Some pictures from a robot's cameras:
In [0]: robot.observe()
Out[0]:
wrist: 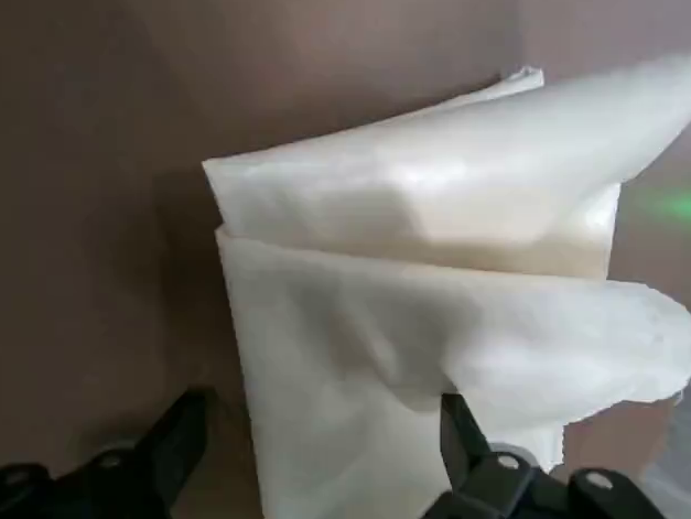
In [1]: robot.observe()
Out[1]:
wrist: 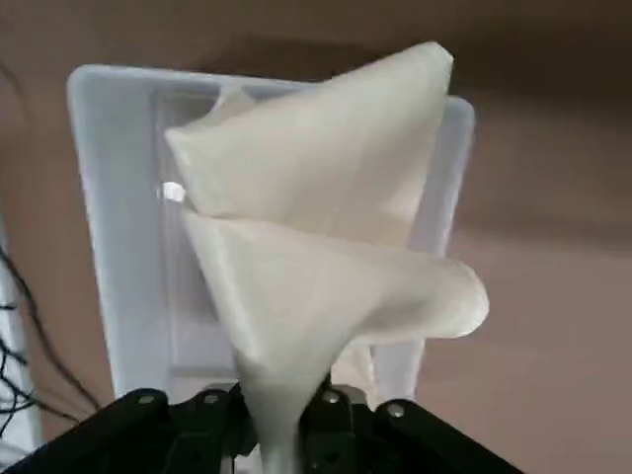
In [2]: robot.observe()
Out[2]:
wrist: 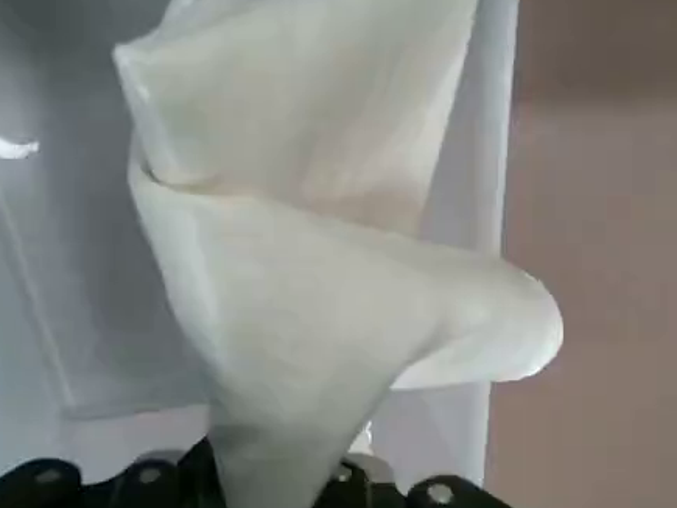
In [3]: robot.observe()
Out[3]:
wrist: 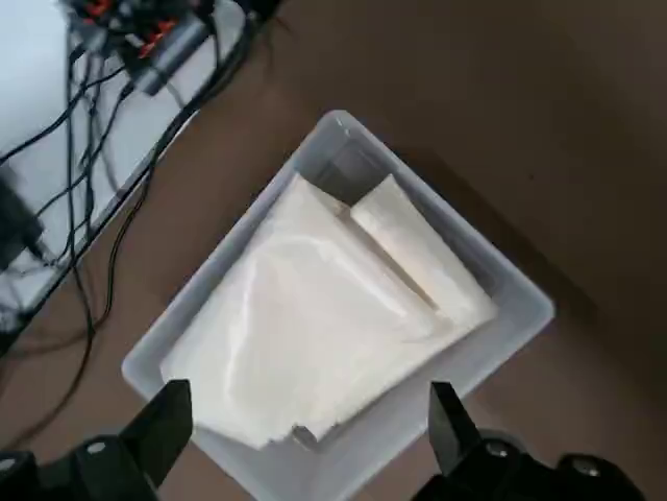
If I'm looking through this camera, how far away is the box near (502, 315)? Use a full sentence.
The box near (502, 315) appears at a camera distance of 37.8 centimetres.
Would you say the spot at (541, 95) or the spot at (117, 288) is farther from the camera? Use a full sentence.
From the camera's viewpoint, the farther of the spot at (541, 95) and the spot at (117, 288) is the spot at (117, 288).
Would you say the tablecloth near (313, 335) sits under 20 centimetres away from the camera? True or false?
false
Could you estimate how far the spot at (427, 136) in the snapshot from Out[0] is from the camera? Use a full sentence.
Looking through the camera, the spot at (427, 136) in the snapshot from Out[0] is about 13.6 centimetres away.
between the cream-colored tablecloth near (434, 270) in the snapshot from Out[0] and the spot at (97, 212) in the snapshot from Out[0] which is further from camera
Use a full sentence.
Comparing the cream-colored tablecloth near (434, 270) in the snapshot from Out[0] with the spot at (97, 212) in the snapshot from Out[0], the object at greater depth is the cream-colored tablecloth near (434, 270) in the snapshot from Out[0].
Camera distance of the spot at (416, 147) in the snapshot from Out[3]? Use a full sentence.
The image puts the spot at (416, 147) in the snapshot from Out[3] at a depth of 40.8 centimetres.
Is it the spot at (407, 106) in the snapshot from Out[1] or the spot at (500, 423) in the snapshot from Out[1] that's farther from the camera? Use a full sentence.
Between the spot at (500, 423) in the snapshot from Out[1] and the spot at (407, 106) in the snapshot from Out[1], the one that lies farther from the camera is the spot at (500, 423) in the snapshot from Out[1].
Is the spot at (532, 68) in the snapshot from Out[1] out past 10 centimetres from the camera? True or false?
true
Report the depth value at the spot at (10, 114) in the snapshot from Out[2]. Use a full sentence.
Looking through the camera, the spot at (10, 114) in the snapshot from Out[2] is about 28.2 centimetres away.
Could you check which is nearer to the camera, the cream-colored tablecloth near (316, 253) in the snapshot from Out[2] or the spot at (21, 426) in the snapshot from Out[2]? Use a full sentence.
Comparing the cream-colored tablecloth near (316, 253) in the snapshot from Out[2] and the spot at (21, 426) in the snapshot from Out[2], the smaller distance from the camera belongs to the cream-colored tablecloth near (316, 253) in the snapshot from Out[2].
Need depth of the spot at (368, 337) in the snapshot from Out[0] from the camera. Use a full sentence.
The camera is separated from the spot at (368, 337) in the snapshot from Out[0] by 13.8 centimetres.
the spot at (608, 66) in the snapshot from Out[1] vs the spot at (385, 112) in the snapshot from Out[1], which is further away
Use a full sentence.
As for the spot at (608, 66) in the snapshot from Out[1] and the spot at (385, 112) in the snapshot from Out[1], the farther away is the spot at (608, 66) in the snapshot from Out[1].
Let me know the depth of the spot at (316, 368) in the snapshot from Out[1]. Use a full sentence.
The spot at (316, 368) in the snapshot from Out[1] sits 11.3 centimetres from the camera.
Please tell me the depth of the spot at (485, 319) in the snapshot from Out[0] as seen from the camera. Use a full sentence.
The distance between the lens and the spot at (485, 319) in the snapshot from Out[0] is 14.1 centimetres.
